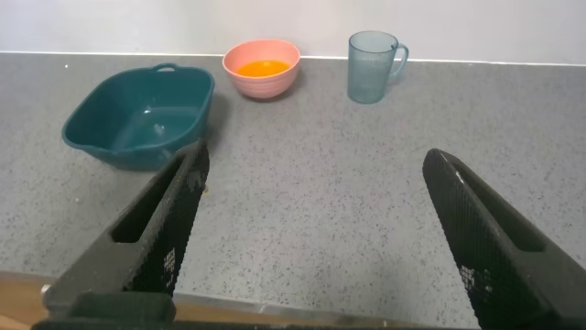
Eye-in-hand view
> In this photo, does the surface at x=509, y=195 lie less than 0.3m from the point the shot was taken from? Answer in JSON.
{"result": false}
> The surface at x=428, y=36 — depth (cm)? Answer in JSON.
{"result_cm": 63.3}
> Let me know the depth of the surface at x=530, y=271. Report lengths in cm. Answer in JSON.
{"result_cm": 7.0}
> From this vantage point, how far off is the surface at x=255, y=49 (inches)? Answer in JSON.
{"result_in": 24.3}
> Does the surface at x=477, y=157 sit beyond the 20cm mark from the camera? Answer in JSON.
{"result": true}
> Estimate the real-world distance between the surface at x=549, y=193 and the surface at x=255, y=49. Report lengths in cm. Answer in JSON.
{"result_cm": 55.9}
